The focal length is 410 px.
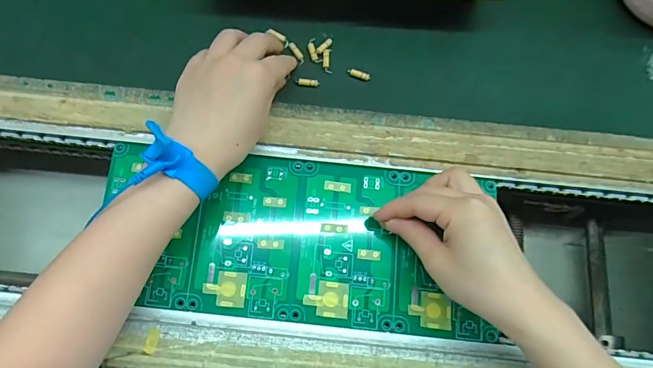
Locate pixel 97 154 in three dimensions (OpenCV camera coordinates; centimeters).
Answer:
(-22.3, -2.9, 37.5)

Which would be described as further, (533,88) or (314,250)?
(533,88)

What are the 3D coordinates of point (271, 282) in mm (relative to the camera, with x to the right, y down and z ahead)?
(-47, 82, 331)

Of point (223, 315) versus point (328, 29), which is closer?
point (223, 315)

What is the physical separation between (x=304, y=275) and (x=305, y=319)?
3.6 cm

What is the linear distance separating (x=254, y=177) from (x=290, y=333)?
0.134 m

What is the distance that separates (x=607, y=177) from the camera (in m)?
0.381

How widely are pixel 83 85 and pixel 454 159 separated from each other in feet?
1.081

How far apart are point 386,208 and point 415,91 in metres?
0.117

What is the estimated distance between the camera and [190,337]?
302 millimetres

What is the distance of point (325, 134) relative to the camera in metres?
0.359

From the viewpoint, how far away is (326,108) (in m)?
0.365

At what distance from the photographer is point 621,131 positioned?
0.391 m

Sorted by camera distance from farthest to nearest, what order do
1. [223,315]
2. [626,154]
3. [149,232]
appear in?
[626,154] → [223,315] → [149,232]

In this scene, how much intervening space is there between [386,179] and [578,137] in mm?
170

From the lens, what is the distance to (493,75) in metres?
0.391

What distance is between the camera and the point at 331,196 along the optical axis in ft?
1.173

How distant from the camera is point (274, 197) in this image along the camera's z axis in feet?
1.148

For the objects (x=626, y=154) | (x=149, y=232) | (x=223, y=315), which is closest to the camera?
(x=149, y=232)

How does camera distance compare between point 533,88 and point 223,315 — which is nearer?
point 223,315

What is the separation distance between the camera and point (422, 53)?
39.2 cm

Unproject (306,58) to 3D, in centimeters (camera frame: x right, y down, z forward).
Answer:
(-2.0, -11.2, 37.6)
